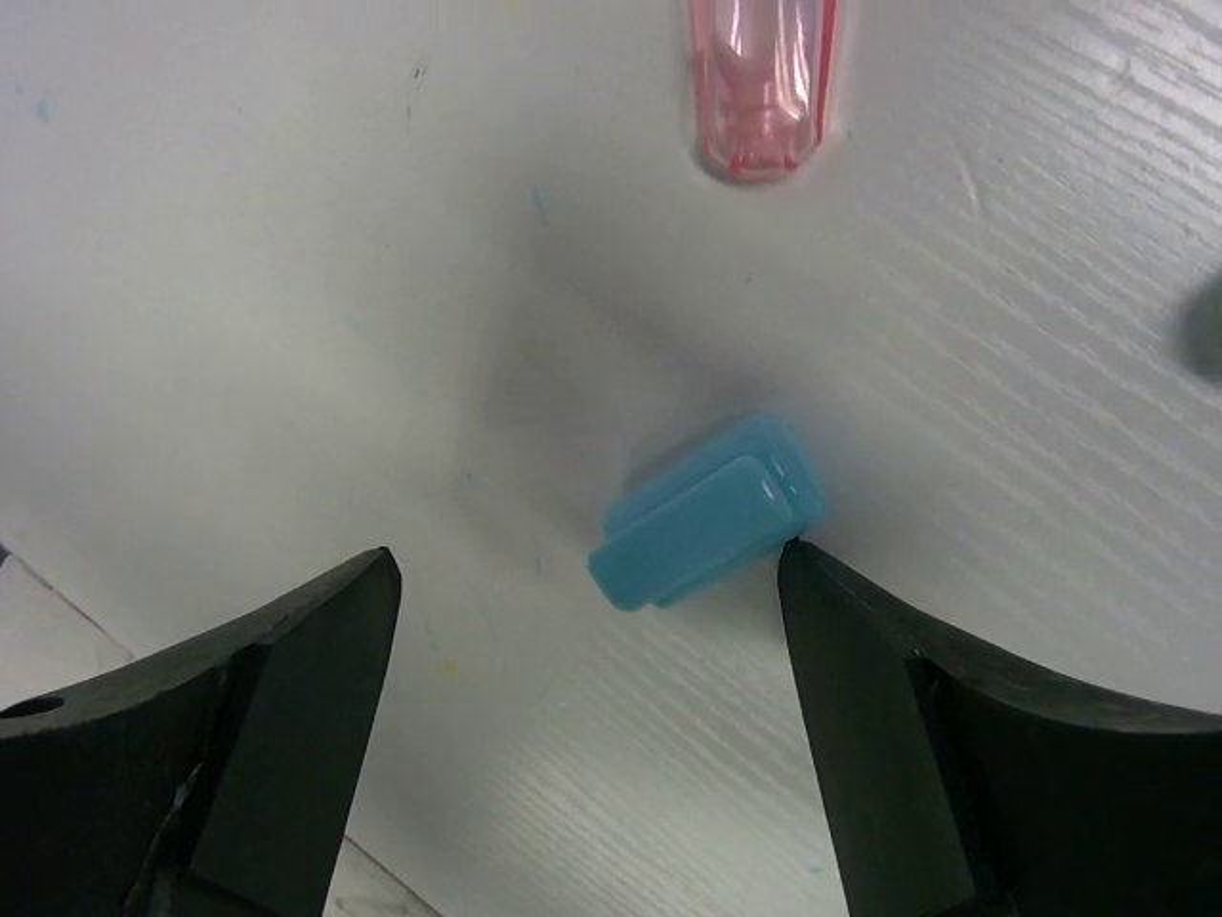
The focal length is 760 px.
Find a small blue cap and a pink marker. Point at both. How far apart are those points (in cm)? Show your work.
Small blue cap: at (745, 491), depth ~ 14.1 cm
Pink marker: at (760, 48), depth ~ 12.6 cm
Difference in the image plane ~ 7.5 cm
Depth difference = 14.1 - 12.6 = 1.5 cm
Distance = sqrt(difference in the image plane**2 + depth difference**2) = sqrt(7.5**2 + 1.5**2) = 7.6 cm
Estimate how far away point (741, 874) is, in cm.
18.0
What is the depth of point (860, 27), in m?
0.126
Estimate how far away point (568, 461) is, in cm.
16.4
